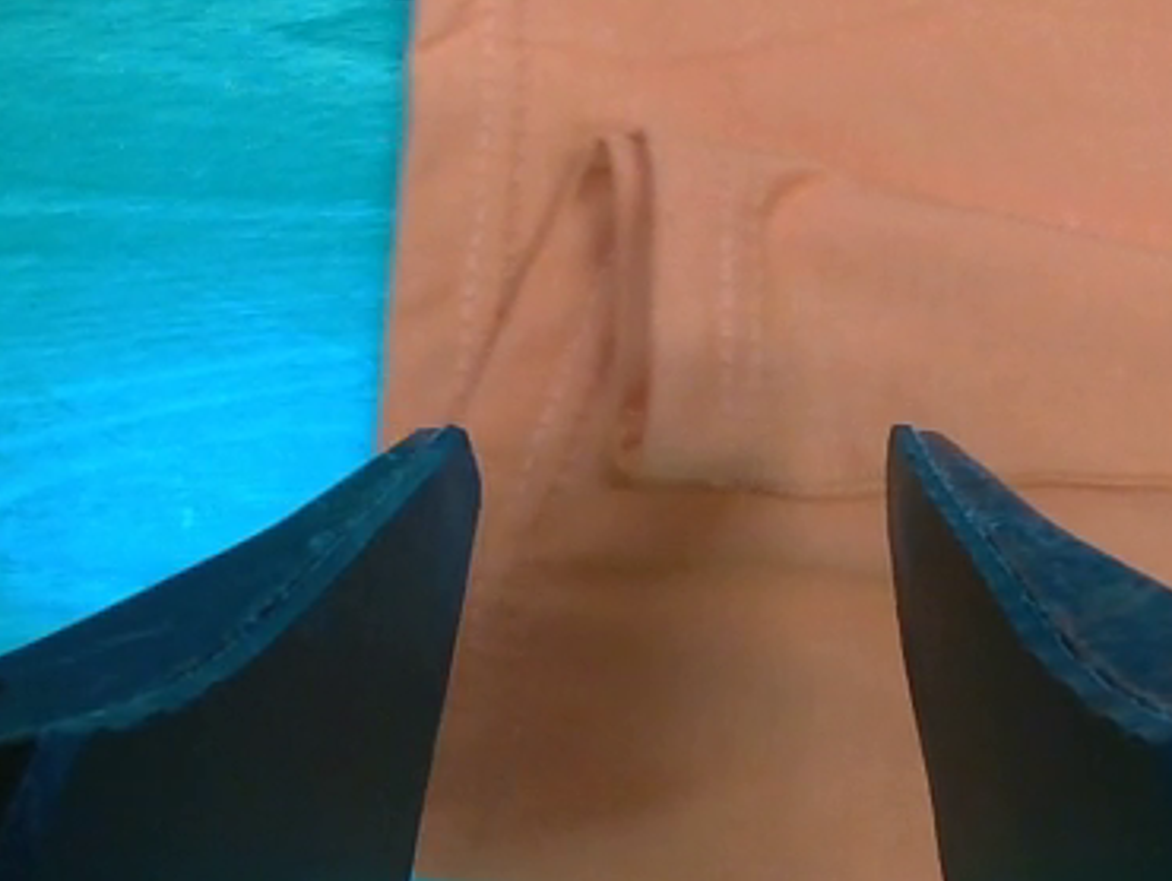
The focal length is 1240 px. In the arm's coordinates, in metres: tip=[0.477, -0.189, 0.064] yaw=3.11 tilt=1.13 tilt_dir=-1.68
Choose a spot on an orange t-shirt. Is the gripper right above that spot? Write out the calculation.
Orange t-shirt: pixel (1103, 14)
Where the gripper would land: (648, 487)
Error right in the picture ≈ 0.077 m
Error up in the picture ≈ 0.081 m
Picture right, in the arm's axes = (cos(yaw), sin(yaw)) = (cos(3.11), sin(3.11)) = (-1.000, 0.032)
Picture up, in the arm's axes = (-sin(yaw), cos(yaw)) = (-0.032, -1.000)
Move = error right × picture right + error up × picture up = 0.077 × (-1.000, 0.032) + 0.081 × (-0.032, -1.000) = (-0.080, -0.079) m
Target = tip + move = (0.477, -0.189) + (-0.080, -0.079) = (0.397, -0.268) m
Length of the move = √((-0.080)² + (-0.079)²) = 0.112 m
Lined up (within 0.02 m)? 0.112 ≥ 0.02, so no
